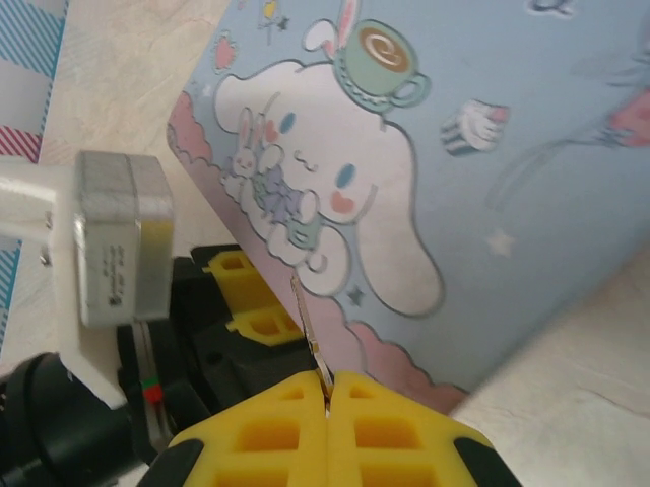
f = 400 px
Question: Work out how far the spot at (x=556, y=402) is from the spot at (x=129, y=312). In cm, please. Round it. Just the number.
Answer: 15

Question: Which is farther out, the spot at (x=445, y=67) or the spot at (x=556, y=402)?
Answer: spot at (x=556, y=402)

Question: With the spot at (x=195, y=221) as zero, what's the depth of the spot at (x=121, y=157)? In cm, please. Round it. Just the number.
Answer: -18

